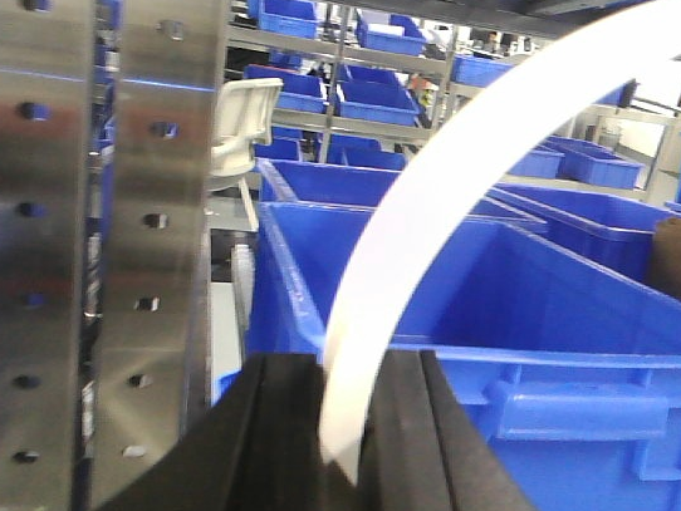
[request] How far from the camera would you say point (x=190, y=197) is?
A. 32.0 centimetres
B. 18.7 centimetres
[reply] A. 32.0 centimetres
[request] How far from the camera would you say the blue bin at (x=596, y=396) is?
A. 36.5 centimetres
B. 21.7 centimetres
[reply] A. 36.5 centimetres
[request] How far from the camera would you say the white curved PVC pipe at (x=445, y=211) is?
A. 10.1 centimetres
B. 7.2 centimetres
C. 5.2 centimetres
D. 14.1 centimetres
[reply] A. 10.1 centimetres
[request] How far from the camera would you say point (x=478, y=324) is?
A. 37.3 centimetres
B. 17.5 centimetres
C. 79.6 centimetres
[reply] C. 79.6 centimetres
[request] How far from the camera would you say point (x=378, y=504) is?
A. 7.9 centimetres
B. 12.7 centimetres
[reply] A. 7.9 centimetres
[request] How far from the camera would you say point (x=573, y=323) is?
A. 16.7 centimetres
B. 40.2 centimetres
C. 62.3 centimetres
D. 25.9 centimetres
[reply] C. 62.3 centimetres
